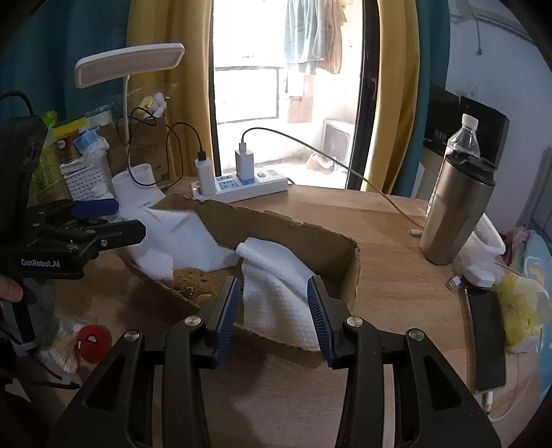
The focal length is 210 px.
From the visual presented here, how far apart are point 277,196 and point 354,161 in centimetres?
95.2

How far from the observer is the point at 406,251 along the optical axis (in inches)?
11.29

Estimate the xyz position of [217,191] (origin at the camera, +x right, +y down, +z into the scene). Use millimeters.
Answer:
(-100, -62, 376)

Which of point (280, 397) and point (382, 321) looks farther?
point (382, 321)

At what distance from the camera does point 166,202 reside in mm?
280

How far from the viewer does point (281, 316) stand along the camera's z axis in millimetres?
173

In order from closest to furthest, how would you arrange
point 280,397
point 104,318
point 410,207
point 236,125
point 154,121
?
point 280,397
point 104,318
point 154,121
point 410,207
point 236,125

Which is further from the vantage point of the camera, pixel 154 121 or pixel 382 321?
pixel 154 121

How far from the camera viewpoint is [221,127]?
1.811m

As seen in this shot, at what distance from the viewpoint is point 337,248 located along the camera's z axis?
8.76 inches

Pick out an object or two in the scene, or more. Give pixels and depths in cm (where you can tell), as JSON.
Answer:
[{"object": "steel tumbler", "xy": [454, 213], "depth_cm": 20.6}, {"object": "red ball toy", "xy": [93, 340]}]

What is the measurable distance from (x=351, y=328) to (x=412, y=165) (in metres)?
1.075

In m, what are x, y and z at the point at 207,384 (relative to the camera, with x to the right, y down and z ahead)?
(-0.062, 0.150, 0.153)

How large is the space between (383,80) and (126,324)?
1030 millimetres

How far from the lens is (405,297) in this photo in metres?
0.222

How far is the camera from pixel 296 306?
0.171 metres

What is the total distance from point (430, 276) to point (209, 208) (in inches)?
13.03

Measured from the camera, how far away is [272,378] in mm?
162
